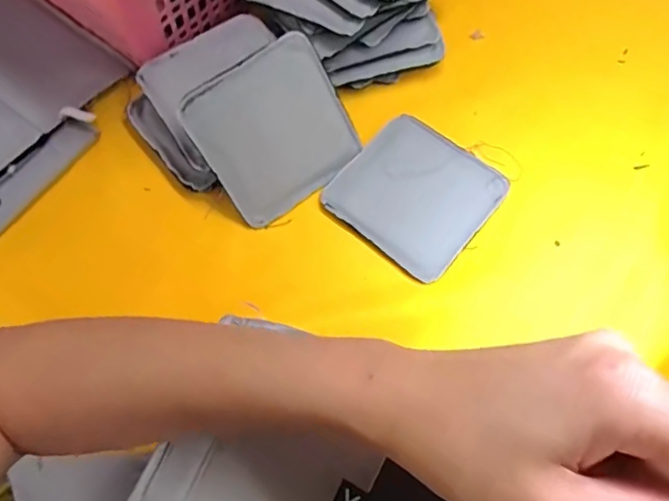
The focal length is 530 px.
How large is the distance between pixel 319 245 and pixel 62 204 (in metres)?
0.243

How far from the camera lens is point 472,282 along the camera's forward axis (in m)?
0.447

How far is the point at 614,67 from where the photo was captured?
1.741ft

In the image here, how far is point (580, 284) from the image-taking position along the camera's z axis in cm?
44.1

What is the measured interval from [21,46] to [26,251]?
0.269m

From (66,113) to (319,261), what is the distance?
0.268 meters

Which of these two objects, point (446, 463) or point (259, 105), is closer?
point (446, 463)

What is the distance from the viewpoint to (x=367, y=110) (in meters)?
0.510

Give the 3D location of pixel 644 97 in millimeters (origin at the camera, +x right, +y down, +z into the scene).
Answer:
(302, -150, 519)

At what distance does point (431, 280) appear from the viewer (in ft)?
1.470

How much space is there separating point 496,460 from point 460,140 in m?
0.375

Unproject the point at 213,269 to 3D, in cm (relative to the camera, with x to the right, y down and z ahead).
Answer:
(-11.1, 1.7, 48.8)

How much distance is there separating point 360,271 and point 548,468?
30.3cm

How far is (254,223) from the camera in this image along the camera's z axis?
47.2 centimetres

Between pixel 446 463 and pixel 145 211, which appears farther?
pixel 145 211

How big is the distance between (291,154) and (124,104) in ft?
0.609

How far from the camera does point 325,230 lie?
18.56 inches

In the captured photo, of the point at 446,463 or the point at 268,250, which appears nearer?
the point at 446,463

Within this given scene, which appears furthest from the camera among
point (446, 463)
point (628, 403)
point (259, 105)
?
point (259, 105)

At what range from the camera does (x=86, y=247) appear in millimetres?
489

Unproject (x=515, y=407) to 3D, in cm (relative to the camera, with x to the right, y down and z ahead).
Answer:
(5.8, 5.0, 17.0)

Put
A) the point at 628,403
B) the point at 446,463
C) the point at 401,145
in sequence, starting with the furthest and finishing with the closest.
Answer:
1. the point at 401,145
2. the point at 446,463
3. the point at 628,403

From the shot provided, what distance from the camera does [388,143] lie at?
19.54 inches
